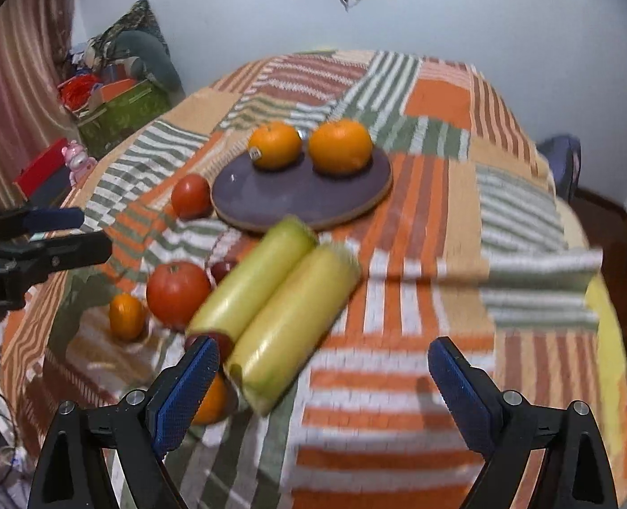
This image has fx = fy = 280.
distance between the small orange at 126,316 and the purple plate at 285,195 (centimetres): 18.9
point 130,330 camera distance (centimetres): 16.2
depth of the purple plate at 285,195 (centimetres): 27.9
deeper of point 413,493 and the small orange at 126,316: small orange at 126,316
